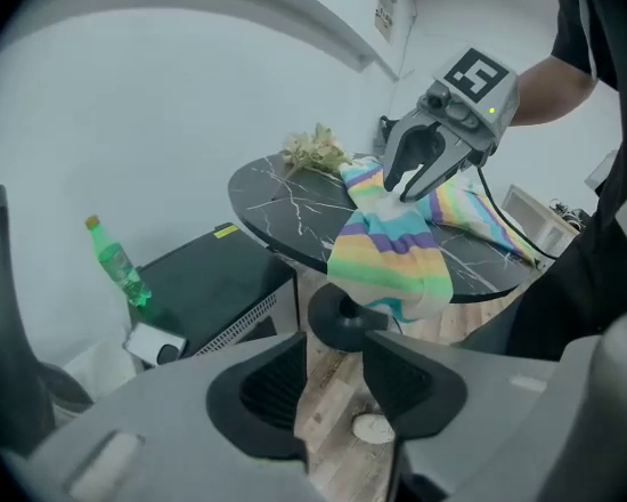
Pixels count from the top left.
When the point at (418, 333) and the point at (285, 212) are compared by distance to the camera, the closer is the point at (285, 212).
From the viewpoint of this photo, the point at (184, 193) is 0.590 m away.
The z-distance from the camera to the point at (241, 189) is 0.297 m.
